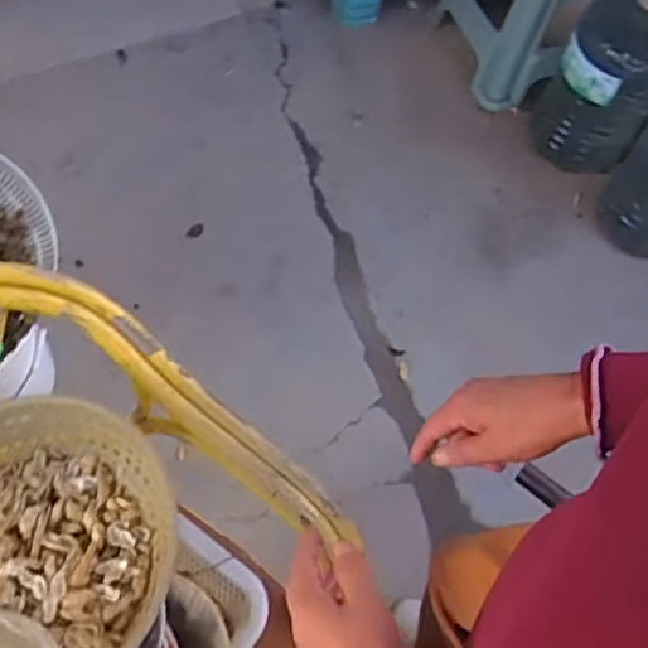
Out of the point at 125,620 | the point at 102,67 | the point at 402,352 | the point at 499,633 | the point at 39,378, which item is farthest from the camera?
the point at 102,67

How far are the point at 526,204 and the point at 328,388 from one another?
2.026 ft

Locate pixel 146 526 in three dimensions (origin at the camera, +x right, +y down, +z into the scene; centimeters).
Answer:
(-18.8, 21.4, 78.1)

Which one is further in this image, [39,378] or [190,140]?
[190,140]

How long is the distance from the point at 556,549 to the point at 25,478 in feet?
1.99

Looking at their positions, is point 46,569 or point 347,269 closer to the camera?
point 46,569

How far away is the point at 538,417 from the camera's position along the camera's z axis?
53.4 cm

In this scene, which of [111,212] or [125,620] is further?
[111,212]

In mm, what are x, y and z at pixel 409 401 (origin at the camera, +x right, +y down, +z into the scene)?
(161, 149, 1463)

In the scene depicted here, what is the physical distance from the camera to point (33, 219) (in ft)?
3.54

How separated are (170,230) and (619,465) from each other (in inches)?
50.54

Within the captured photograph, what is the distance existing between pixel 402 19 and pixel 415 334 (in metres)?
0.78

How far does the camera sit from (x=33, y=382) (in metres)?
1.26

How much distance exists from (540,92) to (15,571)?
4.866ft

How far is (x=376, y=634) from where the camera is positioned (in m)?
0.45

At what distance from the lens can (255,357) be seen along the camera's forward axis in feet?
4.83

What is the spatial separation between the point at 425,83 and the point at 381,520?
39.22 inches

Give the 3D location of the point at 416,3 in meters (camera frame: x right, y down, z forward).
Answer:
(0.217, -0.757, 1.757)

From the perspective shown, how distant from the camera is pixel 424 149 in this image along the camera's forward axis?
67.39 inches

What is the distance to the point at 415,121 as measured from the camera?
5.687 feet

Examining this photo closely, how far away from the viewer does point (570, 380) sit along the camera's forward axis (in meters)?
0.54

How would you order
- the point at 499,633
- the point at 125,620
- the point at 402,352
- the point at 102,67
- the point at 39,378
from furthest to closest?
the point at 102,67, the point at 402,352, the point at 39,378, the point at 125,620, the point at 499,633

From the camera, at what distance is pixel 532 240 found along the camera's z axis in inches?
64.47
